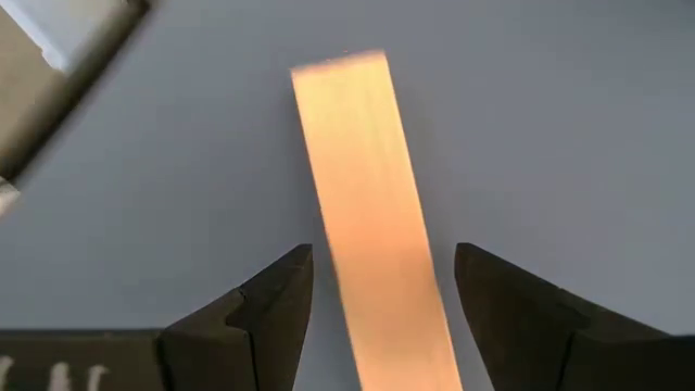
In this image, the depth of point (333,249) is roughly 4in.
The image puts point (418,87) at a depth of 5in.
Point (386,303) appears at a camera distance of 4in.
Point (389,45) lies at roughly 5in from the camera.
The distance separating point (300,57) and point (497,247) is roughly 4in.
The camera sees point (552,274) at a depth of 5in.
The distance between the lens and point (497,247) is 5in.
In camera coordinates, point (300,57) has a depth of 5in.
